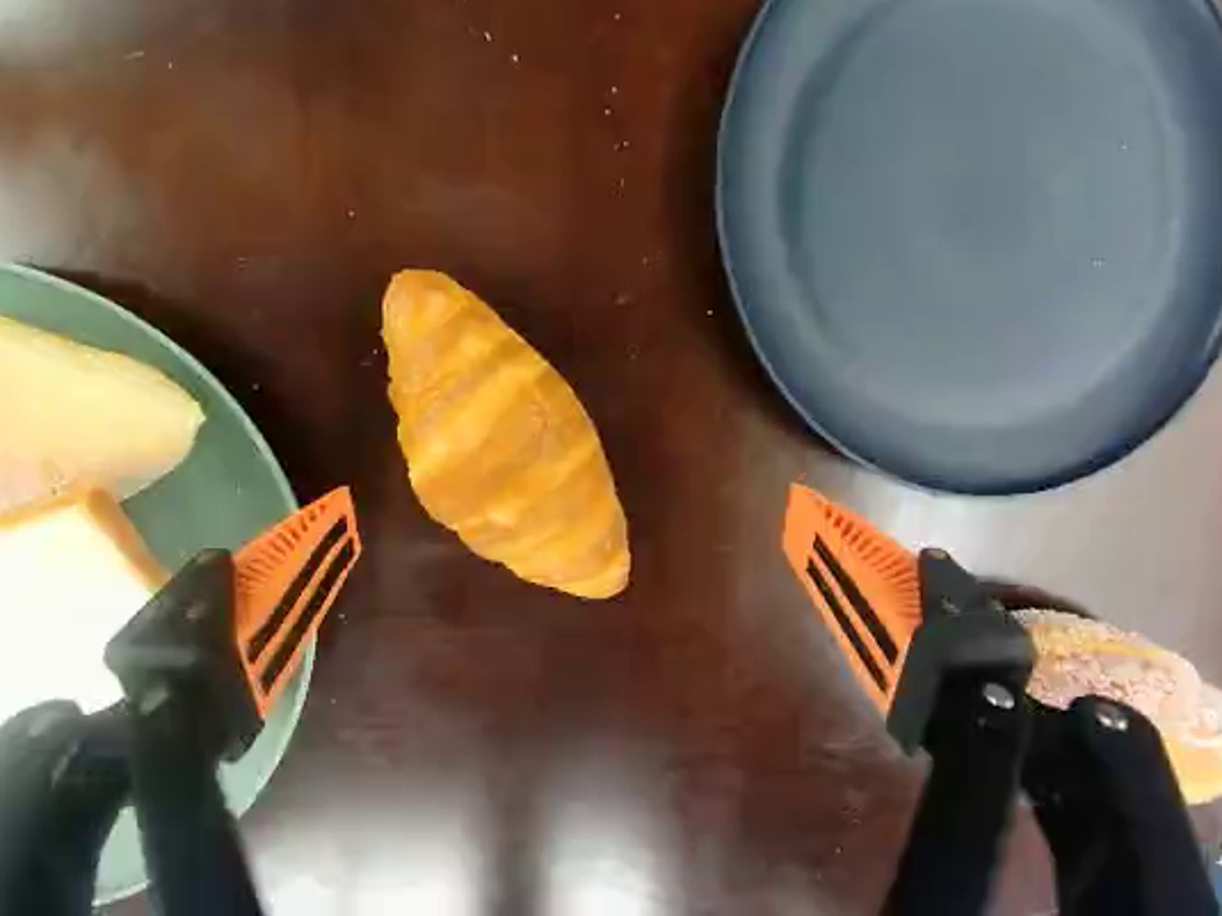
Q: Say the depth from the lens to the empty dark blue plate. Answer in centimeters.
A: 23.1 centimeters.
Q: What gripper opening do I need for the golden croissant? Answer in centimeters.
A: 6.6 centimeters.
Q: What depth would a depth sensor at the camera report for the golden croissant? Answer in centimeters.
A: 18.1 centimeters.
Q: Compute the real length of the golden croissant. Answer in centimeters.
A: 12.1 centimeters.
